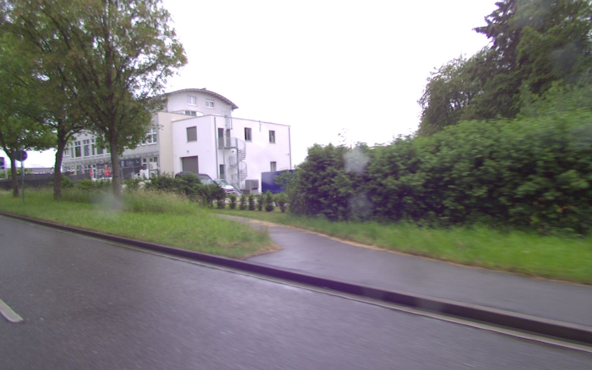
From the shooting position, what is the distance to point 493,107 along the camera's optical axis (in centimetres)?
3153

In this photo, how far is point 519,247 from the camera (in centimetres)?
602

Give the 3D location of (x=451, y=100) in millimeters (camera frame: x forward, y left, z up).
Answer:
(55553, -22114, 11688)

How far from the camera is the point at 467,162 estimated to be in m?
9.25

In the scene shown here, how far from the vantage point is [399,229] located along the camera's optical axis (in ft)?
29.7

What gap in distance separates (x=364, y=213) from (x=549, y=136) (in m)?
4.86

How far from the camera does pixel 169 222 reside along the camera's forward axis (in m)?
11.1

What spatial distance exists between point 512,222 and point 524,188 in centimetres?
112

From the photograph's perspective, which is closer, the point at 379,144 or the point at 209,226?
the point at 209,226

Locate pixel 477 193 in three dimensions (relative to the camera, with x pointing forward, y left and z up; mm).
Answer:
(9262, -4303, -196)

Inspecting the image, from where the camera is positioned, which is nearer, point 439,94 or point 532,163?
point 532,163

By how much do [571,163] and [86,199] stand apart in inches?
877

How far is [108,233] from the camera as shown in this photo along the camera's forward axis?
10.6 meters

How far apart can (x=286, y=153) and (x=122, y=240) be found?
48.5 m

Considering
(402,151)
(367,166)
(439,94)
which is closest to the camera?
(402,151)

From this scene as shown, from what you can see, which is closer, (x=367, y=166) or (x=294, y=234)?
(x=294, y=234)

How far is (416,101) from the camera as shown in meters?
59.5

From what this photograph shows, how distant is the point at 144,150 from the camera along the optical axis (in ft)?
164

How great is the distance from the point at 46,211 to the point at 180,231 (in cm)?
1072

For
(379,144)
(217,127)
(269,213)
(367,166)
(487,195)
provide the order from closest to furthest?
1. (487,195)
2. (367,166)
3. (379,144)
4. (269,213)
5. (217,127)

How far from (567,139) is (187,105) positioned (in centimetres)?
5726

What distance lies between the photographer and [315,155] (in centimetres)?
1287

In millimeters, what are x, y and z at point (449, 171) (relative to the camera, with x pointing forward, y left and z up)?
(9555, -3763, 326)
